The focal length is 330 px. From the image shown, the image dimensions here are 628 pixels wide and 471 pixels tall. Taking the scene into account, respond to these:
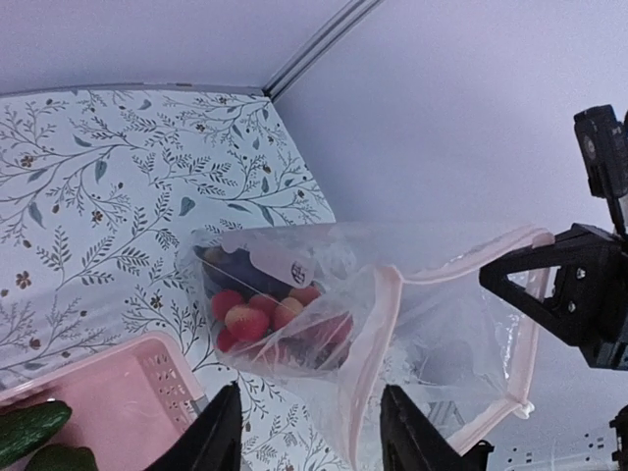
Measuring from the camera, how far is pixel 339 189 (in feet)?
2.147

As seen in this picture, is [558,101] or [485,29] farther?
[485,29]

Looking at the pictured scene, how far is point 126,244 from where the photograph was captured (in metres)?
0.324

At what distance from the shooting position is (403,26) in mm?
493

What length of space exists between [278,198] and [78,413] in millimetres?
404

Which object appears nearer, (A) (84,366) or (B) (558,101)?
(A) (84,366)

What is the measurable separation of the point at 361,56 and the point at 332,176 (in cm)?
24.1

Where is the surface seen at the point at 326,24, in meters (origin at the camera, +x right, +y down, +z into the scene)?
(0.028, -0.385, 0.542)

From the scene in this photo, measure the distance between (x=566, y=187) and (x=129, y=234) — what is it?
23.96 inches

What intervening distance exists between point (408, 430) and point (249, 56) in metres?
0.599

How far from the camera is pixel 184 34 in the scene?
0.397 metres

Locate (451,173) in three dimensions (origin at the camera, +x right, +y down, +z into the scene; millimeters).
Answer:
(236, -97, 521)

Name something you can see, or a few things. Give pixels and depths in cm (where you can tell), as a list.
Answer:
- zipper (378, 334)
- eggplant (228, 265): 37.1 cm

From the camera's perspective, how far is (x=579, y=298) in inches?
5.81

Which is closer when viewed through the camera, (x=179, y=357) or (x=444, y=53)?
(x=179, y=357)

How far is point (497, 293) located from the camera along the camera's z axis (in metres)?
0.182

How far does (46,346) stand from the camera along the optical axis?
0.733 ft

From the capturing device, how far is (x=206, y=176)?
442 mm
